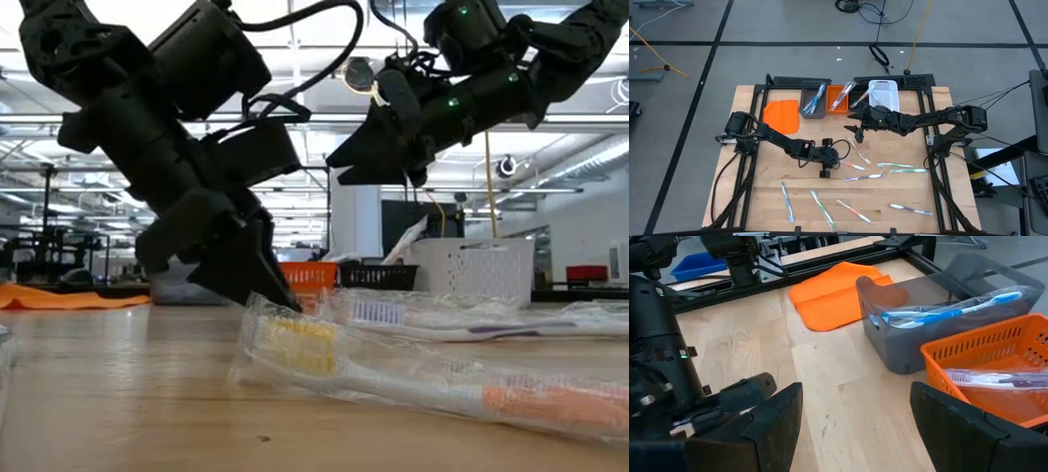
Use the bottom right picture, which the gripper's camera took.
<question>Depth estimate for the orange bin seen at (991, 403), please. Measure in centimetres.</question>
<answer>25.3 centimetres</answer>
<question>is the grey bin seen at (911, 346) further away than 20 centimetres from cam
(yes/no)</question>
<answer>Yes</answer>
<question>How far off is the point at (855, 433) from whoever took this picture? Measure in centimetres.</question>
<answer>25.3 centimetres</answer>
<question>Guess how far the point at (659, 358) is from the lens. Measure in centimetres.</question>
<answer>18.3 centimetres</answer>
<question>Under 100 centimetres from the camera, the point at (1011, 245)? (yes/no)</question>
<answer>No</answer>
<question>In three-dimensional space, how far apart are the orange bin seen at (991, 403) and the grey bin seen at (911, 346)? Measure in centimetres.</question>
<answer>10.2 centimetres</answer>
